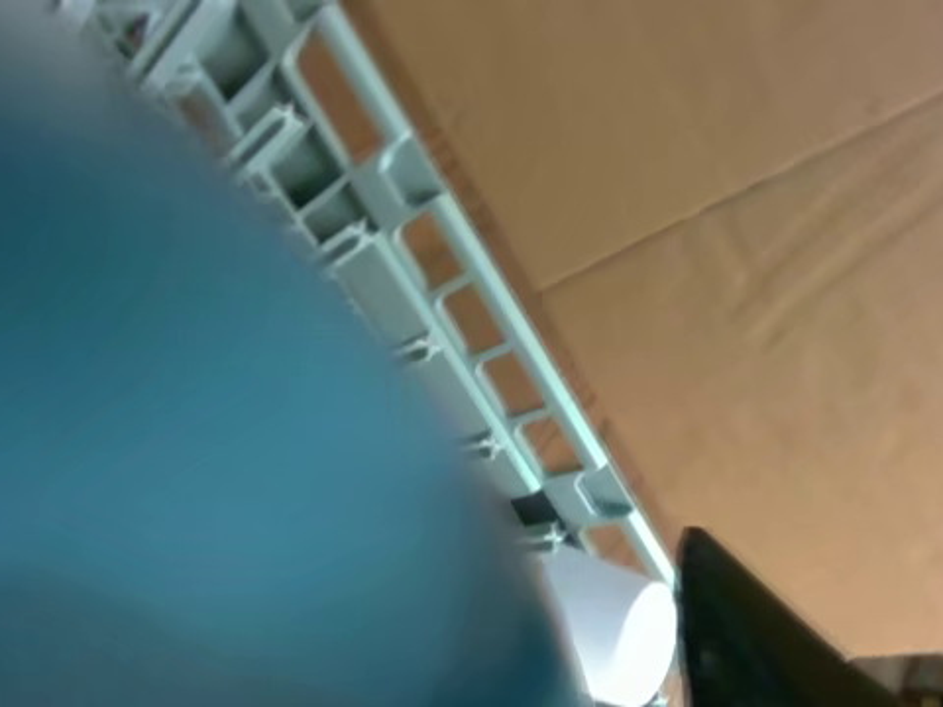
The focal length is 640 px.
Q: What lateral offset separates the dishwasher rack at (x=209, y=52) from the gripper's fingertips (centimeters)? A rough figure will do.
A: It comes to 15 cm left.
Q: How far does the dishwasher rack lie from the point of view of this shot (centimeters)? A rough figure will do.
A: Close to 29 cm.
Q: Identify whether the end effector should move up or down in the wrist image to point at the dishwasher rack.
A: Up, toward the dishwasher rack.
